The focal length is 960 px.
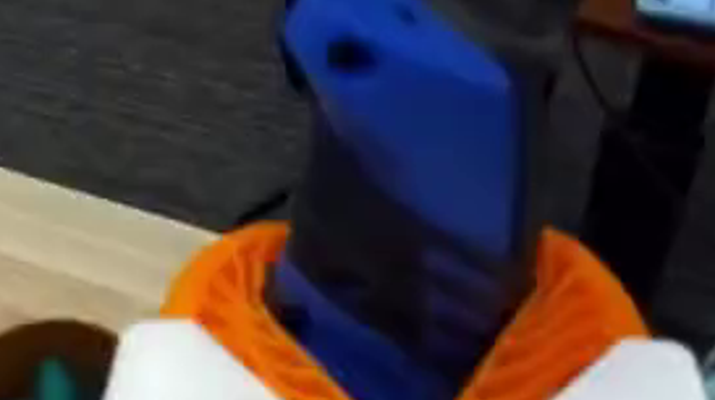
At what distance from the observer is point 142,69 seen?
2.17m

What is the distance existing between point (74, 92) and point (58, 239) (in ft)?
4.45

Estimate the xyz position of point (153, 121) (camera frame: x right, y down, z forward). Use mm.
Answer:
(-436, -169, 2057)

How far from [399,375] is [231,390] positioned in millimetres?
41

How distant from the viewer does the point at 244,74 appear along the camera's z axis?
2.16 meters

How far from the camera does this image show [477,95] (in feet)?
0.49

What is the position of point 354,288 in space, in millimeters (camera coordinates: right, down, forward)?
(0, 15, 161)

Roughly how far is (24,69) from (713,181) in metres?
1.52

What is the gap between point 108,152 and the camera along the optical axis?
2.00 meters

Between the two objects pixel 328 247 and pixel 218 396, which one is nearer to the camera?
pixel 218 396

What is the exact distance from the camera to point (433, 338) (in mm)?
160

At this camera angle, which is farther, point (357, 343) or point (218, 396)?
point (357, 343)

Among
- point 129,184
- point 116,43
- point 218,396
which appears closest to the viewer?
point 218,396

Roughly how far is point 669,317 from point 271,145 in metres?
0.86

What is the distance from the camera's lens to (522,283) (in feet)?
0.52

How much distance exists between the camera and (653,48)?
1.21 meters

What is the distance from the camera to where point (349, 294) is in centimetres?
16.2

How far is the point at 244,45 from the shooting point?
223.0 centimetres

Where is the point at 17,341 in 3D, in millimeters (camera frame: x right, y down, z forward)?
(-238, 99, 681)

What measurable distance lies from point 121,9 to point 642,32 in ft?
4.86

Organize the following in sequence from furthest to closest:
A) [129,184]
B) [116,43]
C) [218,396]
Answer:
[116,43] → [129,184] → [218,396]

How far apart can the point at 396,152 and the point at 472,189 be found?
0.01 meters

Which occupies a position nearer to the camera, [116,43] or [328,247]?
[328,247]
